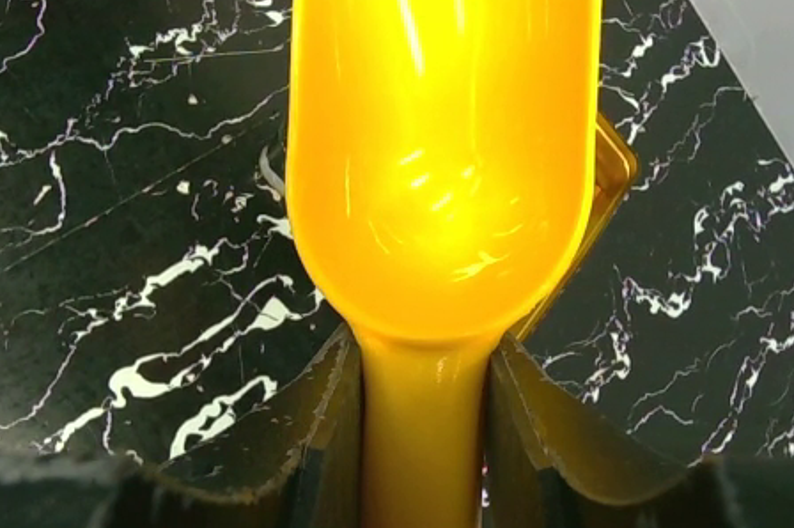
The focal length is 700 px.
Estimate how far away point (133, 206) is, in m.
0.34
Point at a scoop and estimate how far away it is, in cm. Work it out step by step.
Location: (438, 176)
Edge pixels: (295, 234), (575, 247)
Size in pixels = √((575 − 295)² + (247 − 234)²) = 280 px
Physical size ≈ 5.1 cm
Depth = focal length × physical size / size in pixels = 700 × 5.1 / 280 = 12.7 cm
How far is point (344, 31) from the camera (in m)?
0.13
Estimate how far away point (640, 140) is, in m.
0.52
